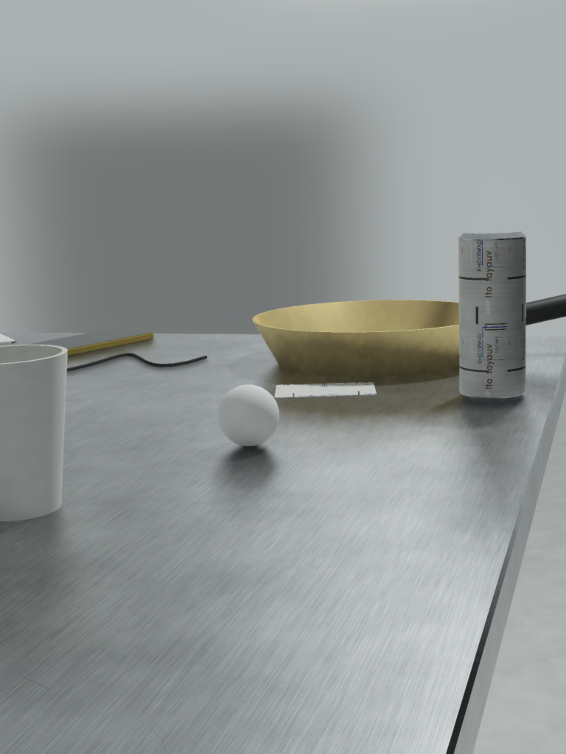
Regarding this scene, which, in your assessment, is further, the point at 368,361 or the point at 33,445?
the point at 368,361

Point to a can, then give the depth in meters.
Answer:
(492, 315), 0.857 meters

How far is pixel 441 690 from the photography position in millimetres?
398

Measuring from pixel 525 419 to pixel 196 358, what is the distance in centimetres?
41.1

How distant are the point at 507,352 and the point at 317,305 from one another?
1.171 feet

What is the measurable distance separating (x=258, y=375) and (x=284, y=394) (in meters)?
0.10

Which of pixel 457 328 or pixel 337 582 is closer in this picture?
pixel 337 582

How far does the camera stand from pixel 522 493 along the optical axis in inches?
24.79

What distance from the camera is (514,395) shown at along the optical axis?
872 mm

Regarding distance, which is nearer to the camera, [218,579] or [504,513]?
[218,579]

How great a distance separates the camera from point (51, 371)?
1.994 feet

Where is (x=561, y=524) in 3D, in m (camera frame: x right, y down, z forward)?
(0.705, 0.373, 2.766)

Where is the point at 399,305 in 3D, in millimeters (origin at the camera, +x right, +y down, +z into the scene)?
(126, -78, 1190)

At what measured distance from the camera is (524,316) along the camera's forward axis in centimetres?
87.0

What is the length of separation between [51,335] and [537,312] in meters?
0.60

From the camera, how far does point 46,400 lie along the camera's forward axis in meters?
0.61

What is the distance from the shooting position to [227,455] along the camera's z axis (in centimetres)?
74.1

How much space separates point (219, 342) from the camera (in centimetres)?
123.8
